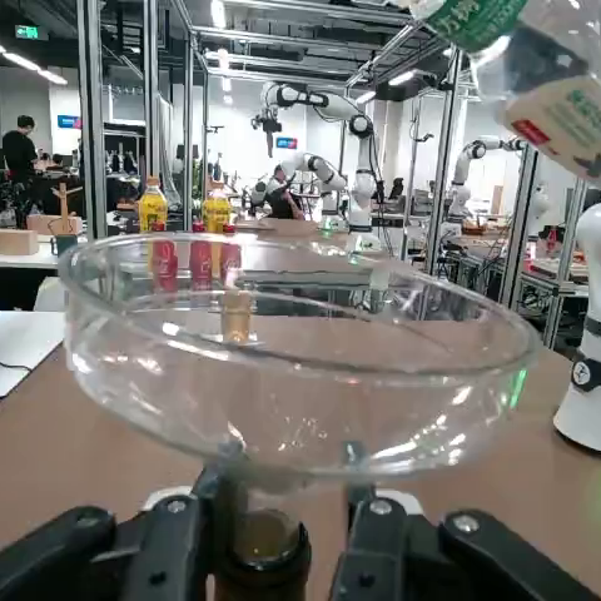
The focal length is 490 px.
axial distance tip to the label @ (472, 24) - 13.2 cm.
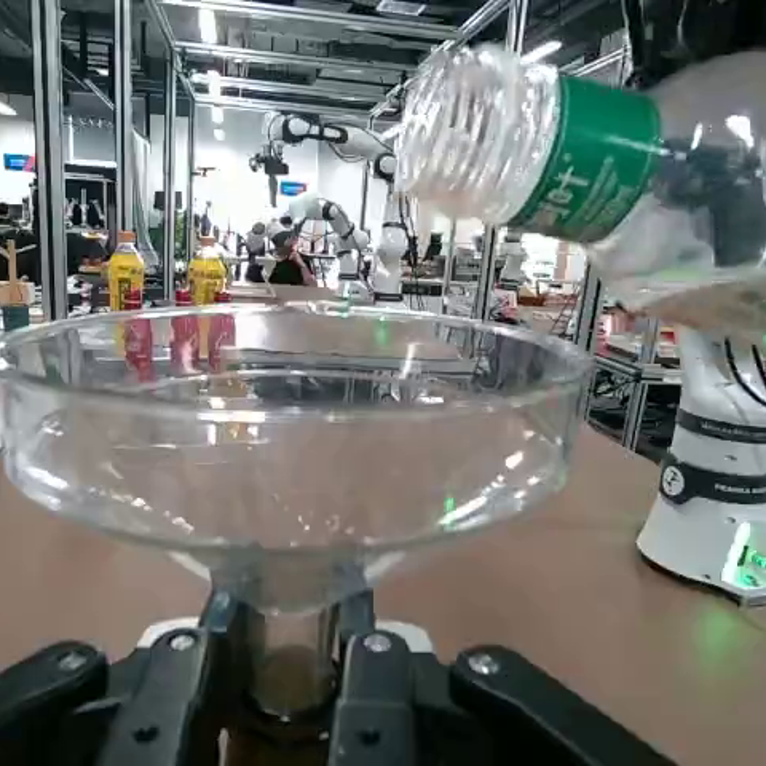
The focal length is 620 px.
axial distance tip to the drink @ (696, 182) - 5.9 cm.
